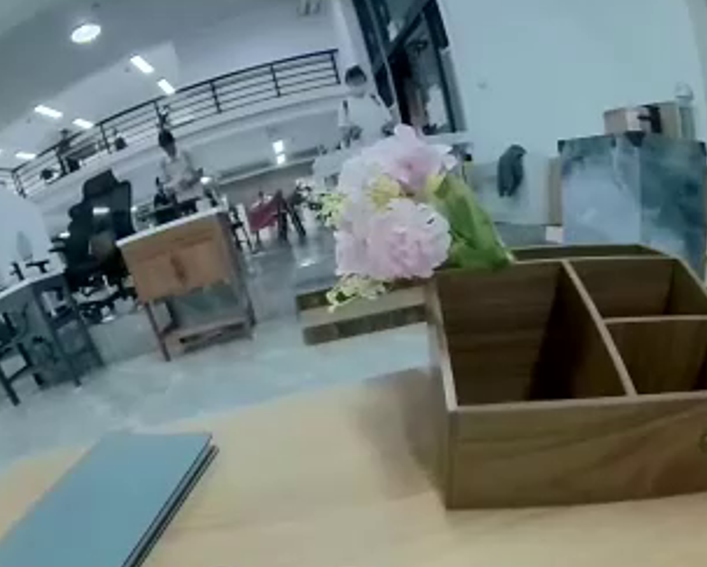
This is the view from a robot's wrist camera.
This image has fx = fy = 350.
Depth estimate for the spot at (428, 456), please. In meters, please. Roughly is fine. approx. 0.23 meters
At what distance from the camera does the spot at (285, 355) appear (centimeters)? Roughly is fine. approx. 169 centimeters
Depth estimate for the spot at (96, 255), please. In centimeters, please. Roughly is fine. approx. 246 centimeters
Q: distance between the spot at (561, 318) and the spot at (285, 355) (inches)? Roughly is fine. approx. 61 inches
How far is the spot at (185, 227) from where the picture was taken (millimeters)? approx. 1843 millimeters
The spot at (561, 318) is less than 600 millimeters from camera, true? yes
